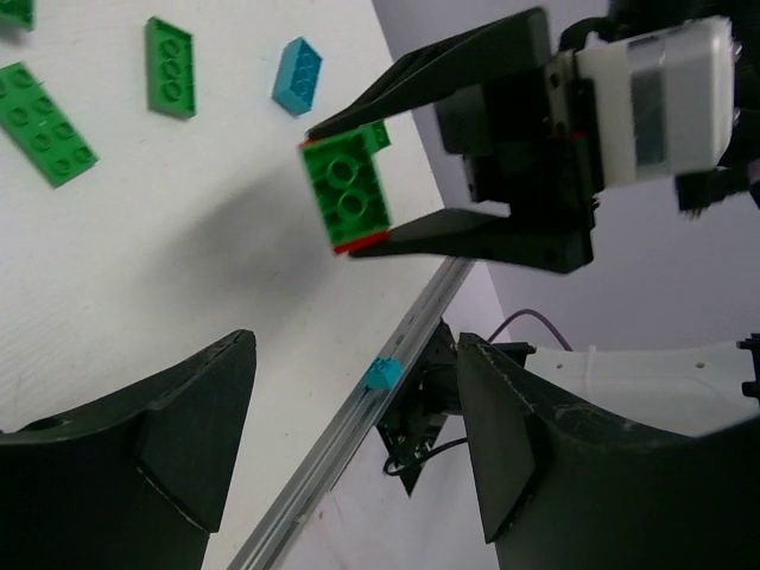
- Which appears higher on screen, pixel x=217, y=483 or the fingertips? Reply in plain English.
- The fingertips are higher in the 2D image.
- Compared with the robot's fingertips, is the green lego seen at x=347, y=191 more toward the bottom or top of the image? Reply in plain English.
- The green lego seen at x=347, y=191 is nearer the top of the image than the robot's fingertips.
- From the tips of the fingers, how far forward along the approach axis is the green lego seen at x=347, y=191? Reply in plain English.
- In the pointing direction, the distance still to close between the jaws and the green lego seen at x=347, y=191 is 3.6 in.
